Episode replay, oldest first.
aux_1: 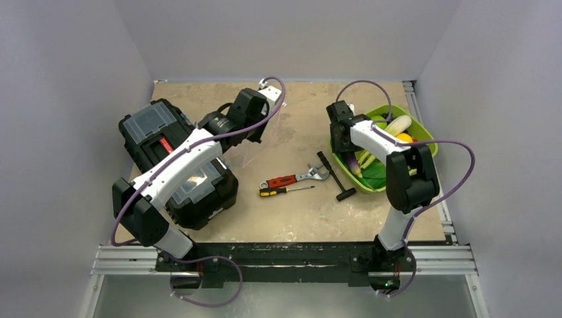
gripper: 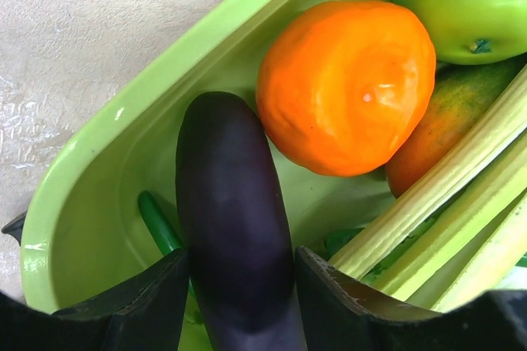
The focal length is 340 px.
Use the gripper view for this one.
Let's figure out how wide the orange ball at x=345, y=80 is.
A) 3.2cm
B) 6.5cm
B
